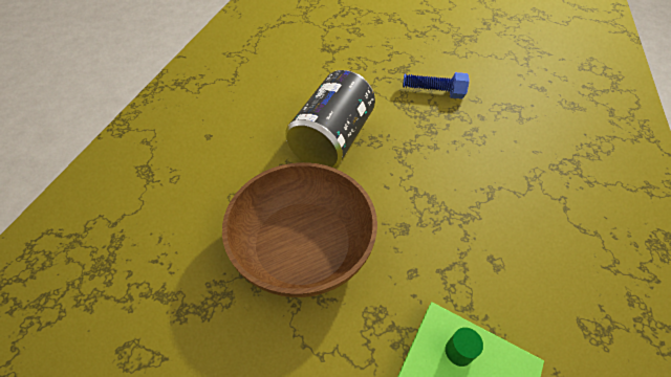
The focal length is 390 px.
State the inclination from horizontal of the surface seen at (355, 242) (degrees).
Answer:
About 48°
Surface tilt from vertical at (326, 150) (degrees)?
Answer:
About 0°
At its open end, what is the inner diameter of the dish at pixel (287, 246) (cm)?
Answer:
About 14.1 centimeters
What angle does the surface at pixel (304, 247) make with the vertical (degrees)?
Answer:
About 90°
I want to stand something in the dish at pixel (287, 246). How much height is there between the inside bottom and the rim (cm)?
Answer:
About 4.1 centimeters
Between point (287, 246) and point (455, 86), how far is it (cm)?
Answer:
About 33.0 centimeters
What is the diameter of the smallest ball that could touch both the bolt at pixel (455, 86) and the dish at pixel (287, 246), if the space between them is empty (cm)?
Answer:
About 21.3 centimeters
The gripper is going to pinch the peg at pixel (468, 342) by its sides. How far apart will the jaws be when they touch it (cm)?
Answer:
About 2.4 centimeters
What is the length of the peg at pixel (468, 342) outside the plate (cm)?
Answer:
About 2.7 centimeters
